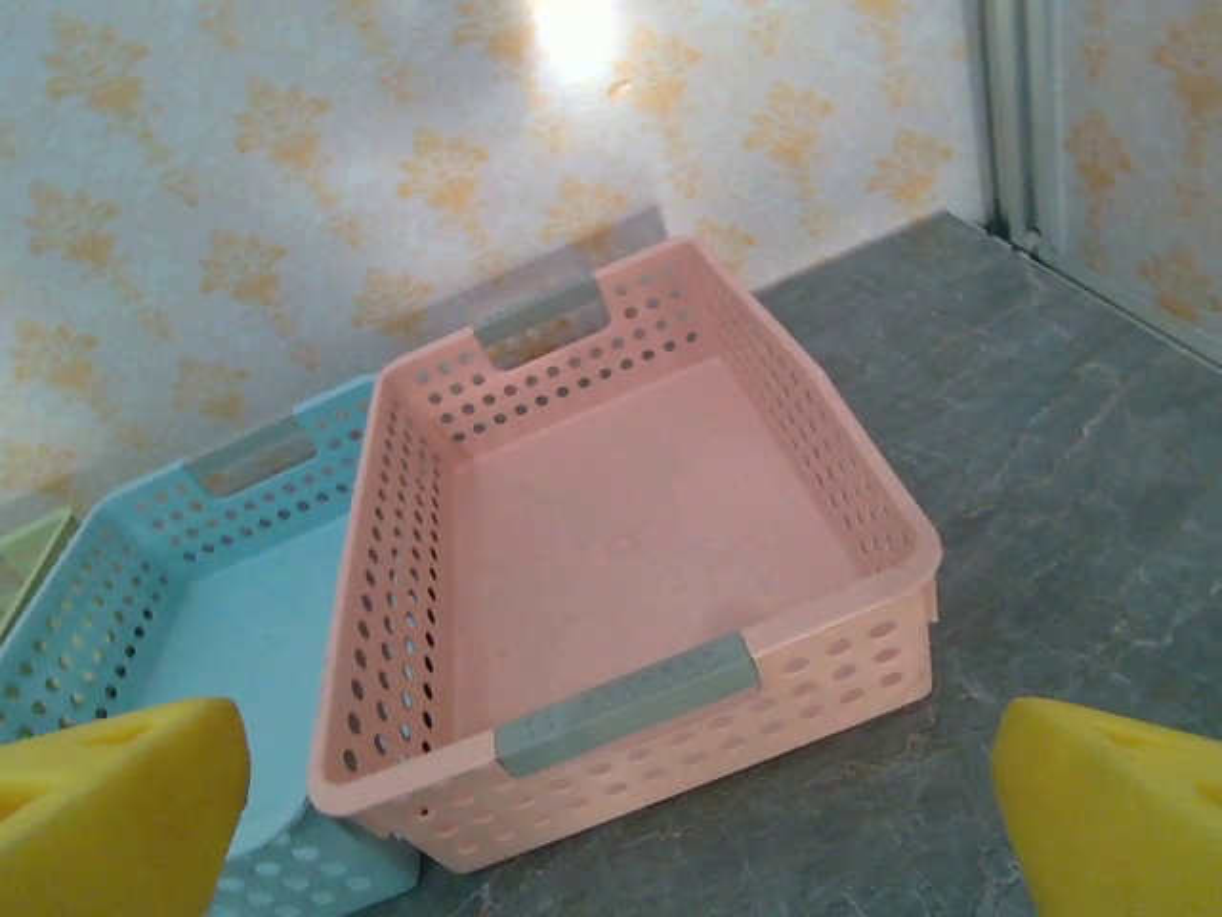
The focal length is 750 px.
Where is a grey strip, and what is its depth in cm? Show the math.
Location: (711, 673)
Edge pixels: (497, 756), (750, 657)
Apparent span = sqrt((750 - 497)^2 + (756 - 657)^2) = 272 px
True span: about 7.9 cm
Distance from the camera = focal length * true span / apparent span = 750 * 7.9 / 272 = 21.8 cm
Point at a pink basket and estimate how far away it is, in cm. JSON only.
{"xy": [638, 562], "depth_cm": 36.8}
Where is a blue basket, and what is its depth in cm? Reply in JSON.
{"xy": [193, 587], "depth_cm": 50.4}
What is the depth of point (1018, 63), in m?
0.451
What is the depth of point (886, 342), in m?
0.434
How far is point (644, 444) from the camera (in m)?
0.438
